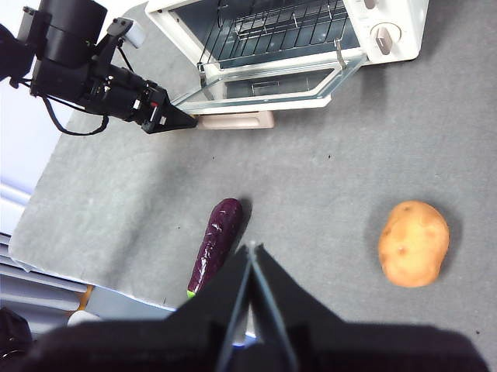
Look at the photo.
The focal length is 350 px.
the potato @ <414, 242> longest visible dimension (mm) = 91
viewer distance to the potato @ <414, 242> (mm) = 348
